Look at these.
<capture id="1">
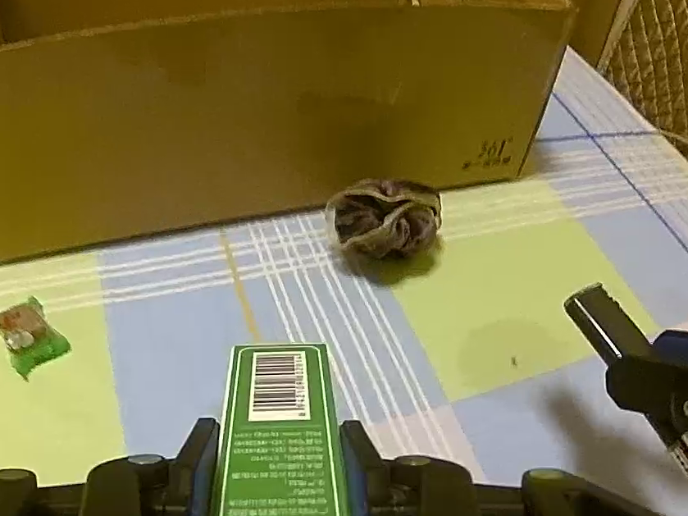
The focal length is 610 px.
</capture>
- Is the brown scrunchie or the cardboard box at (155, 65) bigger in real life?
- The cardboard box
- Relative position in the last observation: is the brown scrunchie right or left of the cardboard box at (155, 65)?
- Right
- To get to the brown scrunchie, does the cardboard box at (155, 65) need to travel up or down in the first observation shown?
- Down
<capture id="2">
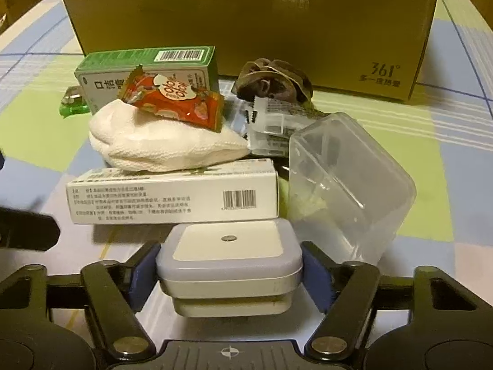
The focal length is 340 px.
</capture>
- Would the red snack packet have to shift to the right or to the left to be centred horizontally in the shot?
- Right
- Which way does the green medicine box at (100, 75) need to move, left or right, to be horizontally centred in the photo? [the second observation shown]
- Right
